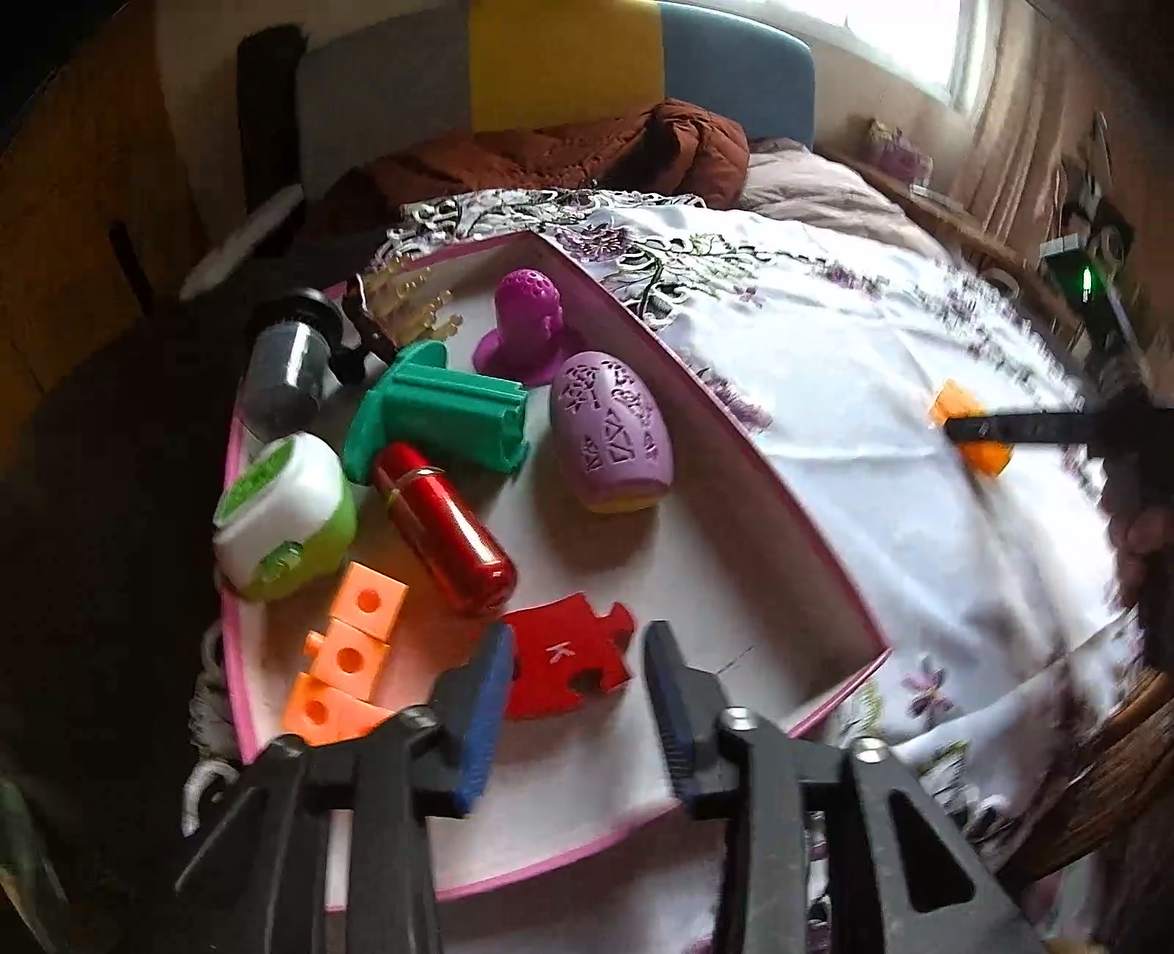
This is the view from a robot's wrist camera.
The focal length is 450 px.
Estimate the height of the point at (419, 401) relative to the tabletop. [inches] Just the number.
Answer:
1.2
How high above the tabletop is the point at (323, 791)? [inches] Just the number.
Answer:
2.4
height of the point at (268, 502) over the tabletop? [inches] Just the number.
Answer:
1.7
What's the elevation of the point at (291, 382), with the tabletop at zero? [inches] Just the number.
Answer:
1.0
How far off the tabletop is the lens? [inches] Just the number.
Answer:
5.5
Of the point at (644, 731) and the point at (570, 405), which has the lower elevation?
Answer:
point at (644, 731)
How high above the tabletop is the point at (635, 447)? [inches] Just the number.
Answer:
1.0
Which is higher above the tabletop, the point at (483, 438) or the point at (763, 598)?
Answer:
point at (483, 438)
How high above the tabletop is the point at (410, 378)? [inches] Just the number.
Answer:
1.2
